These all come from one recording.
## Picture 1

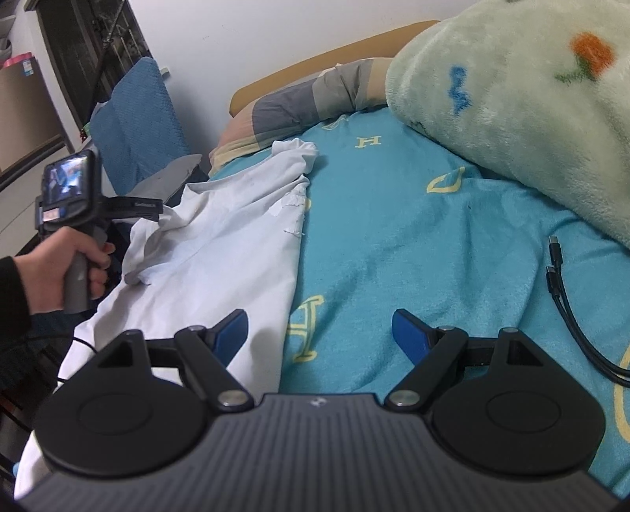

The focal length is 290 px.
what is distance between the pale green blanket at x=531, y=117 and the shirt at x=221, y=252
12.4 inches
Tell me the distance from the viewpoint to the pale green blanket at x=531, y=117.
6.6 inches
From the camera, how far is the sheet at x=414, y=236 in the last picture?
8.8 inches
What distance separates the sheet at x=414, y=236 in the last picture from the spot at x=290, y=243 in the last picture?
4.0 inches
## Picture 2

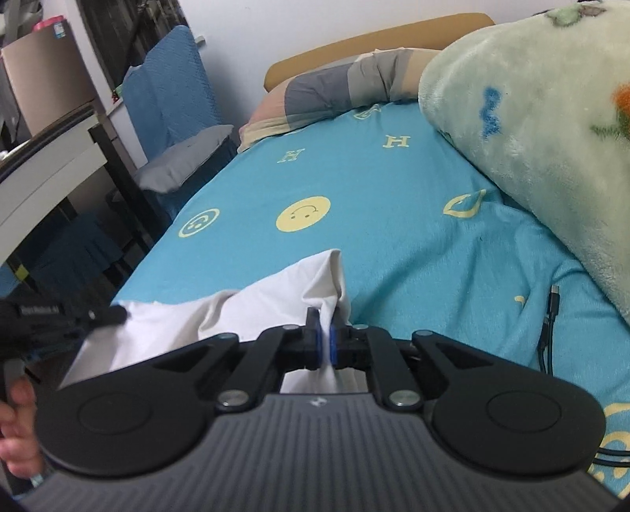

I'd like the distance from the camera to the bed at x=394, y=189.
12.9 inches
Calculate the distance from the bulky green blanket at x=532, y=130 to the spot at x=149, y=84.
58.2 inches
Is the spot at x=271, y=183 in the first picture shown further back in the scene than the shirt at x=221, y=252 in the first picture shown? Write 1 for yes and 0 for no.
1
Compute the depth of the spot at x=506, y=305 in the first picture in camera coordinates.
4.9 inches
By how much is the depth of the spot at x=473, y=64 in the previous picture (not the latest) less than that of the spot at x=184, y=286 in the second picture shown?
4.3 inches
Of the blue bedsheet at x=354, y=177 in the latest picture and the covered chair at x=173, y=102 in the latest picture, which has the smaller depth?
The blue bedsheet
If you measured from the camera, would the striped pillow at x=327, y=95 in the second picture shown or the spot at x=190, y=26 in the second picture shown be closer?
The striped pillow at x=327, y=95 in the second picture shown
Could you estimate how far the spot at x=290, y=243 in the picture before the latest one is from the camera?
9.8 inches
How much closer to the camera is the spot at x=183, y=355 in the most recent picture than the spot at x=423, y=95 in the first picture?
8.9 inches
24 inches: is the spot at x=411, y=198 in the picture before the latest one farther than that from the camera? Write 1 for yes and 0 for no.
0
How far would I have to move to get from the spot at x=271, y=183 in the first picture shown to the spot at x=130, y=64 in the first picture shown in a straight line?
58.9 inches
